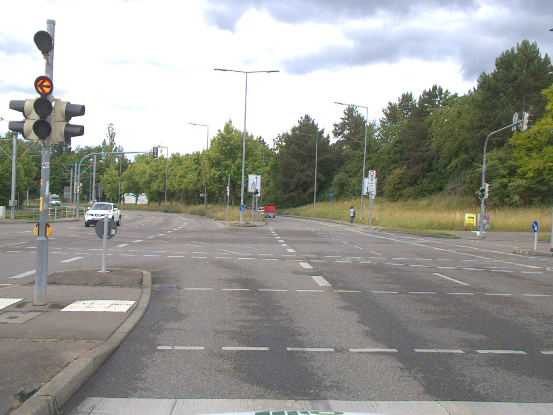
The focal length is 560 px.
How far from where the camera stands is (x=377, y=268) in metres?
14.1

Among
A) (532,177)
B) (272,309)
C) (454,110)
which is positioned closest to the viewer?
(272,309)

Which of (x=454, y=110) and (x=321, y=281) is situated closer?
(x=321, y=281)

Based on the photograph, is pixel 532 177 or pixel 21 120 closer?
pixel 21 120

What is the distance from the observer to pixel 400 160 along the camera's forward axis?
72.8m

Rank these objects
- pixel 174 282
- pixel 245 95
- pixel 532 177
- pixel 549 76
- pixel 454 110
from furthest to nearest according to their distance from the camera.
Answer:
pixel 454 110, pixel 549 76, pixel 532 177, pixel 245 95, pixel 174 282

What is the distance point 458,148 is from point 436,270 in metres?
51.8

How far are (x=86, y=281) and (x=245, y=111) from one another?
3346 centimetres

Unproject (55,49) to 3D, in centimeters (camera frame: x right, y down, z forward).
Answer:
(-307, -208, 769)

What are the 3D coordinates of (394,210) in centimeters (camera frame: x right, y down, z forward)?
(1241, 33, 5862)

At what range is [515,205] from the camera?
50761mm

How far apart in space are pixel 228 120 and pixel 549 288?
54.7 m

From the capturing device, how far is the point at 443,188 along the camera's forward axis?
216 ft

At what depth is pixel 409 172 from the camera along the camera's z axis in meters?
70.4

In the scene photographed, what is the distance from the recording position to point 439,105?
69.7 meters

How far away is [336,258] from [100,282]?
8243mm

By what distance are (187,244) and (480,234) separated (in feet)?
65.0

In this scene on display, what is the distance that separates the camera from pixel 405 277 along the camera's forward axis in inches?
485

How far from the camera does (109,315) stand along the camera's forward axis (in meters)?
7.46

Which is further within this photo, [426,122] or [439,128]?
[426,122]

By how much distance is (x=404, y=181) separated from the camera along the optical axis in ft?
232

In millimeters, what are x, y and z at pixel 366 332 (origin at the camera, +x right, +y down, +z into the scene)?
(1095, 1442, 6803)

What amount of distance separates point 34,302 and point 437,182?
6542 centimetres
